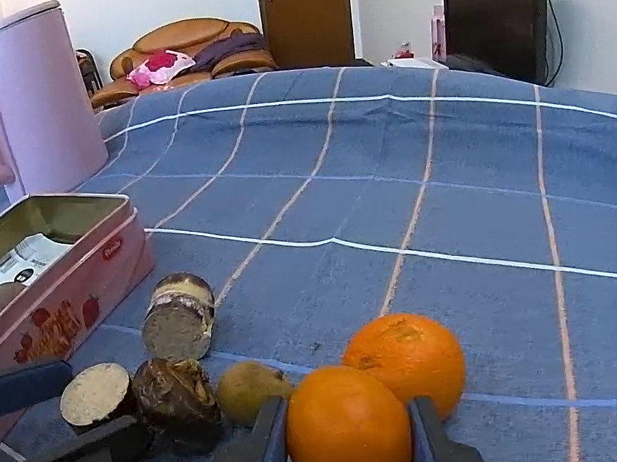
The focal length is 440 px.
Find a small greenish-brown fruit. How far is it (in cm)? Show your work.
Pixel: (245, 384)
Edge pixels: (222, 411), (276, 369)
Apparent size = sqrt((276 - 222)^2 + (411 - 369)^2) = 68 px
True size ≈ 2.6 cm
Distance from the camera = focal length * true size / apparent size = 440 * 2.6 / 68 = 16.8 cm
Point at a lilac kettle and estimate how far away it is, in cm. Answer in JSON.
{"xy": [43, 130], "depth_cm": 35.9}
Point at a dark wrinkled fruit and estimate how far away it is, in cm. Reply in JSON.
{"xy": [174, 391], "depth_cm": 14.7}
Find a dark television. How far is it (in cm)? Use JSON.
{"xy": [495, 14], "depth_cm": 139.7}
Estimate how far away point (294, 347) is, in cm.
19.9
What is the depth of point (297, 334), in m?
0.205
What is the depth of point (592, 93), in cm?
30.7
